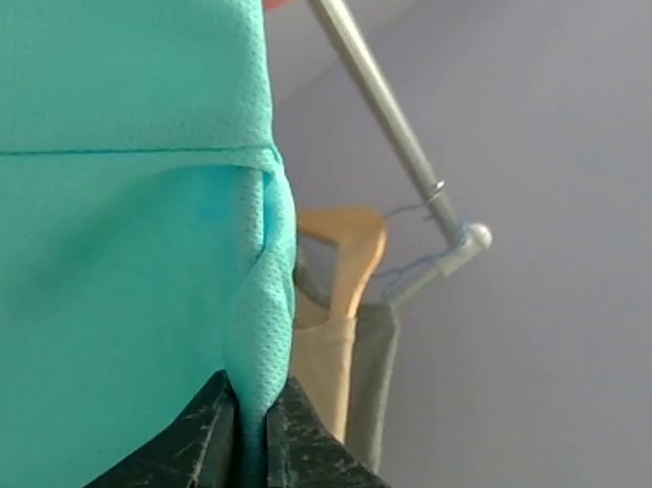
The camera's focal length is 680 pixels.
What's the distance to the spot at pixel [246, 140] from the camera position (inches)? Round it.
I'd say 5 in.
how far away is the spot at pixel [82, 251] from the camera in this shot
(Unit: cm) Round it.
14 cm.
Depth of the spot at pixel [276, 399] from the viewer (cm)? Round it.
The camera is 12 cm from the spot at pixel [276, 399].
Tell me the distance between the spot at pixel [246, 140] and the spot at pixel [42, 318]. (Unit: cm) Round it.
6 cm or so.
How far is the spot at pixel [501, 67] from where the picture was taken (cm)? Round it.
About 82 cm.
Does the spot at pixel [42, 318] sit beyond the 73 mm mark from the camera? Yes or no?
Yes
